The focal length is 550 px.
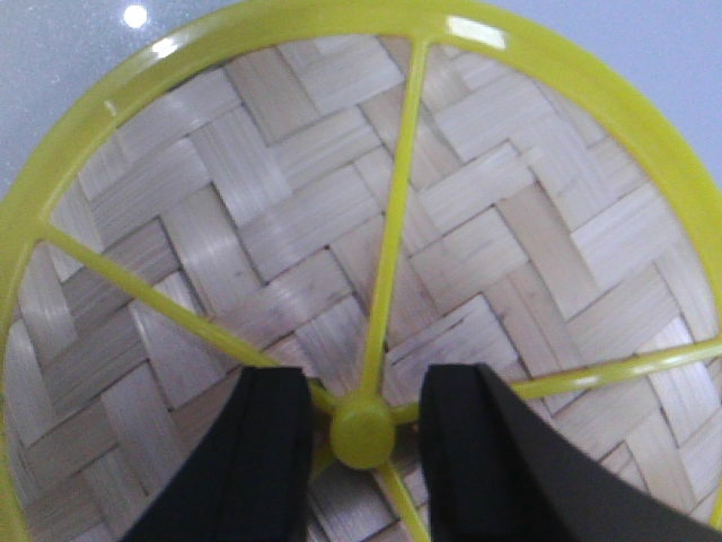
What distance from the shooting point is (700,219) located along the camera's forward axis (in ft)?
0.482

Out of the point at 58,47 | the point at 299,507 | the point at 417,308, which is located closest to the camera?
the point at 299,507

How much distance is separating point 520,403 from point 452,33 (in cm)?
9.9

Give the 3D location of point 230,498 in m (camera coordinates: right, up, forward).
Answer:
(-0.017, -0.033, 0.076)

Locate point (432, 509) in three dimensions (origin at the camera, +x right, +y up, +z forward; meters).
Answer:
(0.013, -0.044, 0.099)

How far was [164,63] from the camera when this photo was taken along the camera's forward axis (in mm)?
147

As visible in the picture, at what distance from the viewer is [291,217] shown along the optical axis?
0.135m

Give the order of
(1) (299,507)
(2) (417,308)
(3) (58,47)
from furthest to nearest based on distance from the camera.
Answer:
(3) (58,47)
(2) (417,308)
(1) (299,507)

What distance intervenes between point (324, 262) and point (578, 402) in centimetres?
6.9

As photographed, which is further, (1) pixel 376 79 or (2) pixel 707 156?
(2) pixel 707 156

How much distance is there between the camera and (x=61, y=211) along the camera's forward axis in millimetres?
144

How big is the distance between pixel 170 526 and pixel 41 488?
95 mm

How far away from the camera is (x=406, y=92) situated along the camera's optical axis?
143 millimetres

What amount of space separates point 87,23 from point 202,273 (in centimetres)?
9.3

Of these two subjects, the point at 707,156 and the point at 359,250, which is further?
the point at 707,156

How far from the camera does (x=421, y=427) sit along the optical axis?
115mm

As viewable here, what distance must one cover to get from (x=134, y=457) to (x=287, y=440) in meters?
0.066

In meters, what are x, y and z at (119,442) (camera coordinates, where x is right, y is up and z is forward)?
(-0.058, -0.045, 0.136)

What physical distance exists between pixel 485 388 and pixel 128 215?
0.096m

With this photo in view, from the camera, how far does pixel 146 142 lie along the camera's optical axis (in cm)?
14.4

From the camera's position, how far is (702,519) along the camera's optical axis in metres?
0.145

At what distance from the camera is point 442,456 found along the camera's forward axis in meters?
0.092
